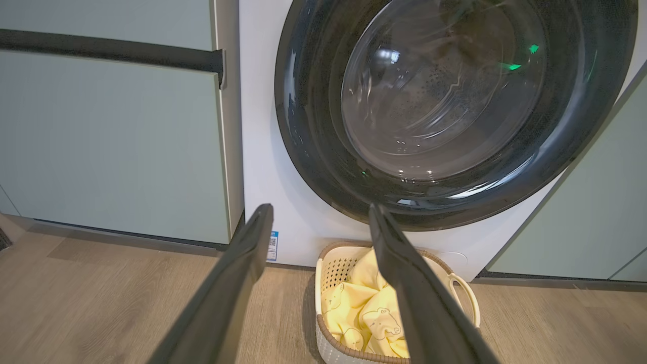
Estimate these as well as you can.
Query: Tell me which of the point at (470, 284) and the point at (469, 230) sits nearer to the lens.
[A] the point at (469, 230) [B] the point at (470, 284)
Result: A
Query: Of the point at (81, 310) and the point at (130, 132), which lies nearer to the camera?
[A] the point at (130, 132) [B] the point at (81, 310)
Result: A
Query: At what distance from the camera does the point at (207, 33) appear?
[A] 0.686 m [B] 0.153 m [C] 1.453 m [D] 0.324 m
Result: D
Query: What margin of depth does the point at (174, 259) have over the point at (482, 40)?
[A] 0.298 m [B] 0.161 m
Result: A
